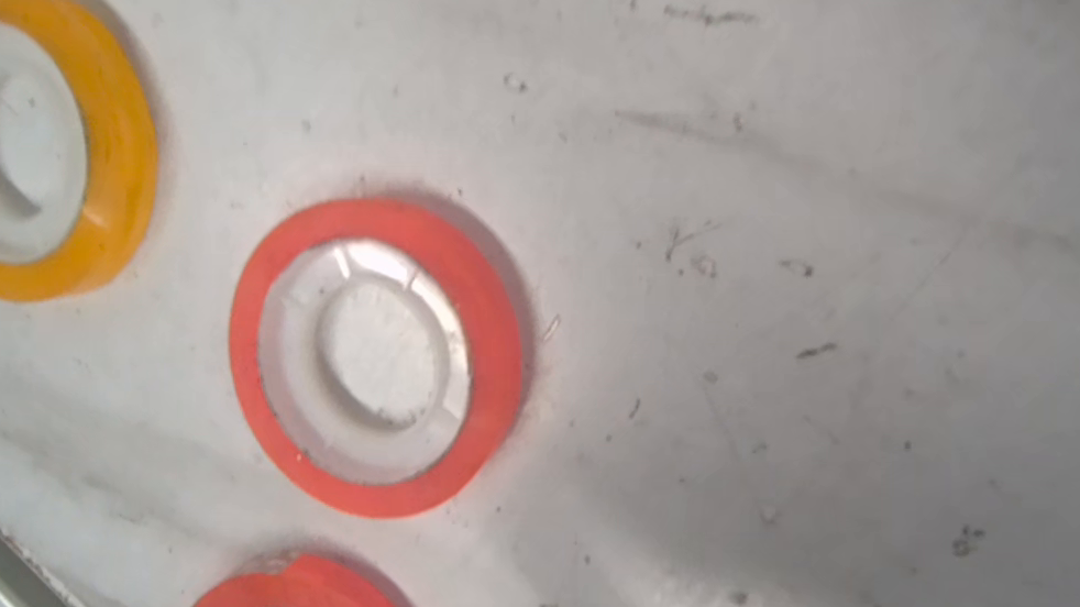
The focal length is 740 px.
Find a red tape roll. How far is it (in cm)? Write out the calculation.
Pixel: (405, 225)
Edges: (351, 201), (403, 515)
Size in pixels = sqrt((403 - 351)^2 + (515 - 201)^2) = 318 px
Actual size: about 5.1 cm
Depth = focal length * actual size / size in pixels = 740 * 5.1 / 318 = 11.9 cm
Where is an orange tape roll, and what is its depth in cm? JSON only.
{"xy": [23, 143], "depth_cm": 14.3}
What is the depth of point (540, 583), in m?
0.132
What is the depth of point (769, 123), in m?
0.109
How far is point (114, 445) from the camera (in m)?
0.151
